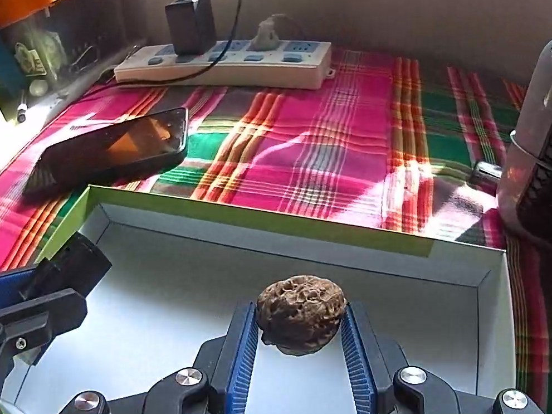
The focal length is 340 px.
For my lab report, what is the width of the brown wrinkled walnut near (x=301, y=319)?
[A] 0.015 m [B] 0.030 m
B
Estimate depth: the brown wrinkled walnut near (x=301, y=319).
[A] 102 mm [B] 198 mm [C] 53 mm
A
